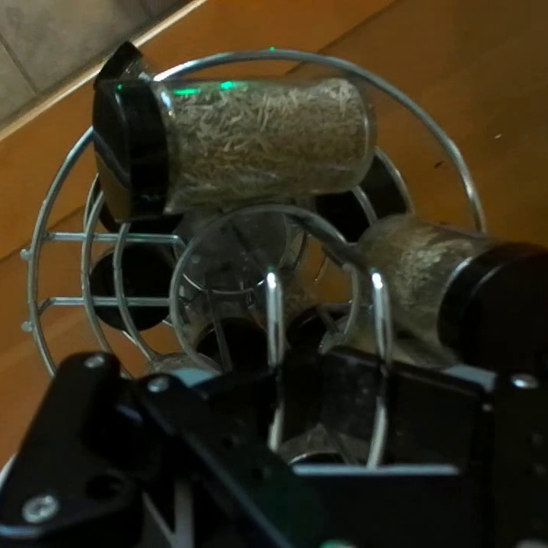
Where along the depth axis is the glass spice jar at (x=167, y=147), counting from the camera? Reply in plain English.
The distance from the camera to the glass spice jar at (x=167, y=147) is 17.2 centimeters.
